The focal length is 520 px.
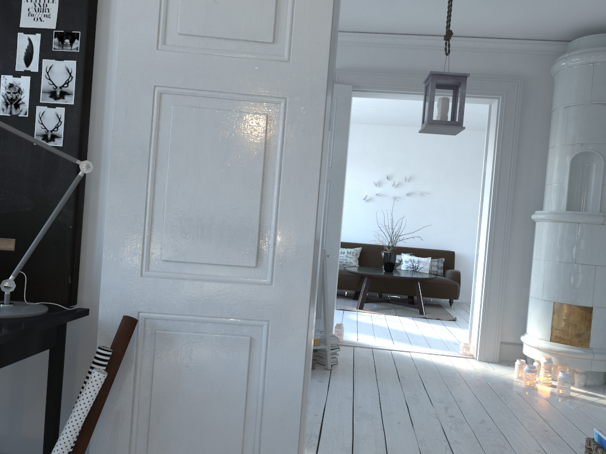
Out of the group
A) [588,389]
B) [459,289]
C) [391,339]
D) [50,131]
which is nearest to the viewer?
[50,131]

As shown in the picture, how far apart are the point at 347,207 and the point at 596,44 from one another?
5.02 meters

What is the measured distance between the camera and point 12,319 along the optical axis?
148cm

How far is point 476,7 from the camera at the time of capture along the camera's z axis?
395 centimetres

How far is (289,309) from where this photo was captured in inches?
66.8

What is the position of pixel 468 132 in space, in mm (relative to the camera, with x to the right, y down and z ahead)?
(2686, -1699, 8521)

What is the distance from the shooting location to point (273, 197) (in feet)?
5.54

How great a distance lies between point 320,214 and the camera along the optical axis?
1.91 meters

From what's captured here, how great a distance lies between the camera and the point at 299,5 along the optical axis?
1.67 meters

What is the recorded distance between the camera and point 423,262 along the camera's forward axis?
808cm

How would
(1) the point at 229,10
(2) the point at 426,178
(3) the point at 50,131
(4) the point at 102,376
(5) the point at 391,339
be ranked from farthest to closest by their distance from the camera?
1. (2) the point at 426,178
2. (5) the point at 391,339
3. (3) the point at 50,131
4. (1) the point at 229,10
5. (4) the point at 102,376

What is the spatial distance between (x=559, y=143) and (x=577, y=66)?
0.60 m

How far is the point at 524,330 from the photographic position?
464 cm

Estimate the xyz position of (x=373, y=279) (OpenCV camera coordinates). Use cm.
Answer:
(104, 64, 774)

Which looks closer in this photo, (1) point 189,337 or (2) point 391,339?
(1) point 189,337

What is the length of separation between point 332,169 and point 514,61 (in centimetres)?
185

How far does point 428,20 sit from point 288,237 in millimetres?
3288

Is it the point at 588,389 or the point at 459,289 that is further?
the point at 459,289

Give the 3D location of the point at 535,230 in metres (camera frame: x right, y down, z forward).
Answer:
(1.95, -0.05, 4.41)

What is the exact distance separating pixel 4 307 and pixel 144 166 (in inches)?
22.9

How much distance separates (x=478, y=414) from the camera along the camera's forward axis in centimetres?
324

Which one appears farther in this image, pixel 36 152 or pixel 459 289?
pixel 459 289

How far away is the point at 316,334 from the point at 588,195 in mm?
2397
